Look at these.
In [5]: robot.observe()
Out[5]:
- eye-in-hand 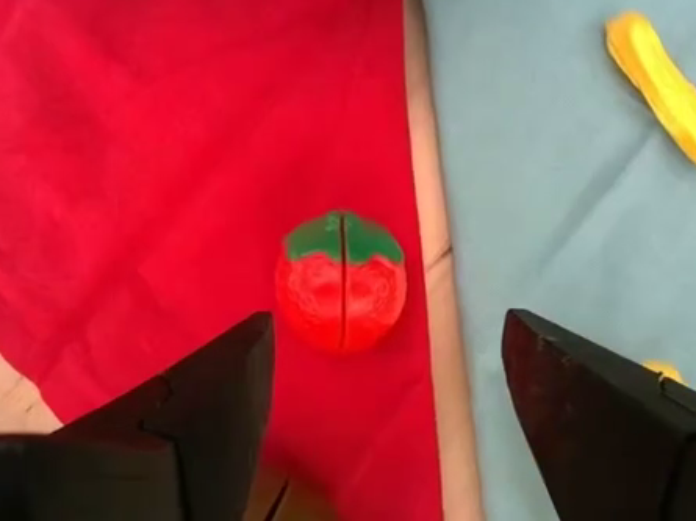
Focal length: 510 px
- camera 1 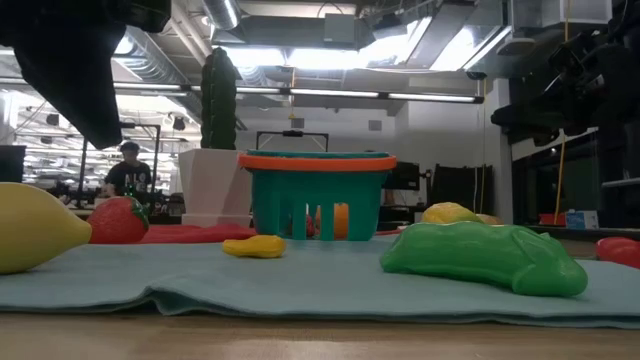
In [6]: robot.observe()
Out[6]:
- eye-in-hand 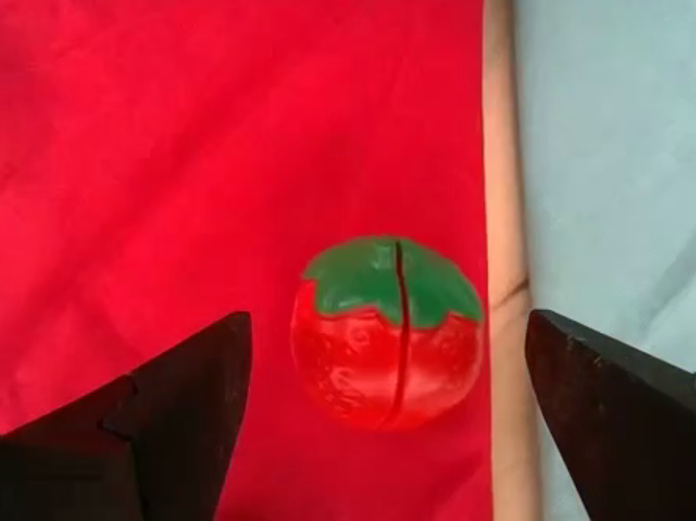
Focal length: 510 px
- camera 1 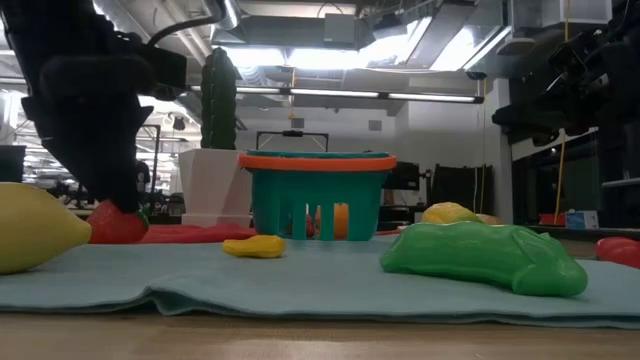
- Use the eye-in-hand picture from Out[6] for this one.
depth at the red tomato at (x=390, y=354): 4.0 in
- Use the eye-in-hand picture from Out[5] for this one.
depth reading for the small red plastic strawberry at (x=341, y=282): 6.0 in
